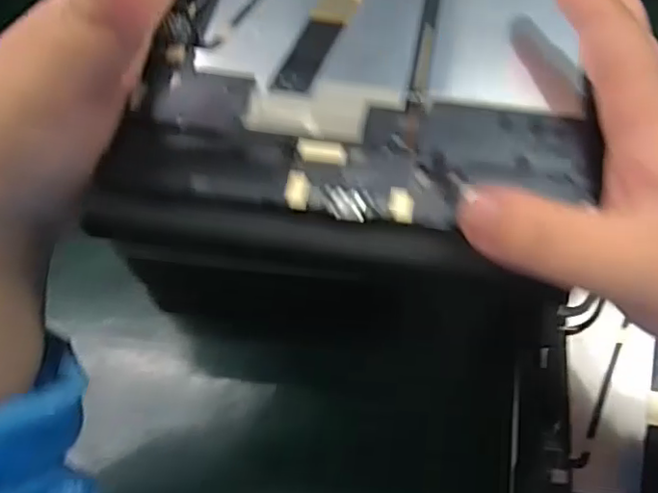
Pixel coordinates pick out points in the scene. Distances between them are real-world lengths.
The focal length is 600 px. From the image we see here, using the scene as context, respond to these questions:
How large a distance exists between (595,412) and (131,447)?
0.769 feet

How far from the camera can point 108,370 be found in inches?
14.39

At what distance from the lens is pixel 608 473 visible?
9.31 inches

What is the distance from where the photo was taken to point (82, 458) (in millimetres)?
346

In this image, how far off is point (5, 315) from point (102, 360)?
161mm

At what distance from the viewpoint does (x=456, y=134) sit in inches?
6.98

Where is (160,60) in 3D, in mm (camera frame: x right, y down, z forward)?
(-53, -62, 205)

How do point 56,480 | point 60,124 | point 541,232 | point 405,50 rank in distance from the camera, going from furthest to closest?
point 56,480
point 405,50
point 60,124
point 541,232

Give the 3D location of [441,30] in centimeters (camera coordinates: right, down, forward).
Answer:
(3.9, -7.6, 19.8)

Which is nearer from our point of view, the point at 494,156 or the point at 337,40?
the point at 494,156

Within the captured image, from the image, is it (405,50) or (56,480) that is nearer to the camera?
(405,50)

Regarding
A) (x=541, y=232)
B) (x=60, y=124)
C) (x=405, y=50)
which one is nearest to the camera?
(x=541, y=232)

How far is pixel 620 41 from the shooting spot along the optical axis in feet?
0.490

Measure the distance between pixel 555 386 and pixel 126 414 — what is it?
0.731ft

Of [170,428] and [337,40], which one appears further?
[170,428]

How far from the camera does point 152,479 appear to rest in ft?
1.144

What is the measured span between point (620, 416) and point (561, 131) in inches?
5.57

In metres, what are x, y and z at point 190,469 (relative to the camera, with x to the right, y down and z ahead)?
(-0.067, 0.113, 0.357)

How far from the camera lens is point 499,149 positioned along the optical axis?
17.3 cm

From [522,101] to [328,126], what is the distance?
0.205ft

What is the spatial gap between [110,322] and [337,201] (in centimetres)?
25.4

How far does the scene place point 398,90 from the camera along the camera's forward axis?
18.9 centimetres

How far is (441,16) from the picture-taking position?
200 millimetres
